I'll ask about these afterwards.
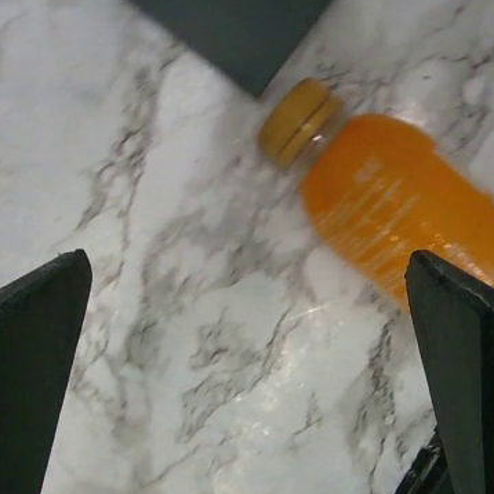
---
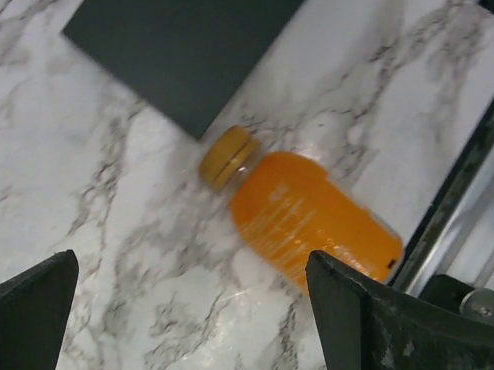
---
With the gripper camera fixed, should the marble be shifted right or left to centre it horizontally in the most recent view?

right

